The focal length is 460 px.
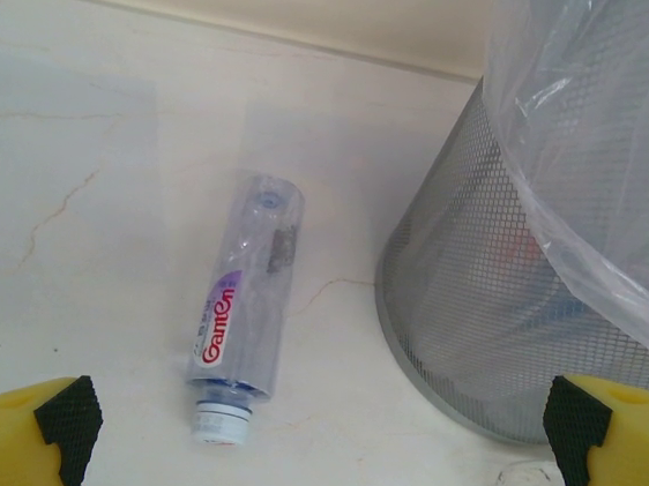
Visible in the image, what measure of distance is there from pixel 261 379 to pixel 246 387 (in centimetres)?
1.1

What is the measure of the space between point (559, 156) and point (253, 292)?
0.631 ft

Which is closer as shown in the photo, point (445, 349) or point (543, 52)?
point (543, 52)

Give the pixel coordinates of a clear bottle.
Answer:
(244, 299)

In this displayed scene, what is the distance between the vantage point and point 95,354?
0.29 meters

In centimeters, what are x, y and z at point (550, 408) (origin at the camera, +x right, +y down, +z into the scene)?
(4.6, 3.4, 9.5)

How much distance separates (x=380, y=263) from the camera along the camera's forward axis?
384 millimetres

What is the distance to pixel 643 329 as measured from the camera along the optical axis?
155 mm

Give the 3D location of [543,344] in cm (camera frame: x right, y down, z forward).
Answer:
(11.9, 5.5, 25.2)

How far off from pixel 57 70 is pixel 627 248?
458 mm

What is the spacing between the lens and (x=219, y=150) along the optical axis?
40.4cm

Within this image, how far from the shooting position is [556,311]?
236 mm

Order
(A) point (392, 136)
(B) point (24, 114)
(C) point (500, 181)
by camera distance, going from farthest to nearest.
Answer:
(A) point (392, 136)
(B) point (24, 114)
(C) point (500, 181)

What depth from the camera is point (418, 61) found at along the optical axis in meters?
0.56

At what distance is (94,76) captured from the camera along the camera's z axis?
0.41 m

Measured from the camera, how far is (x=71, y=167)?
1.167ft

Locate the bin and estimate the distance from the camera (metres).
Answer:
(461, 299), 0.286 metres

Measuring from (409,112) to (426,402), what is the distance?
12.14 inches

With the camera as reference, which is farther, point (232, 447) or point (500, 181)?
point (232, 447)
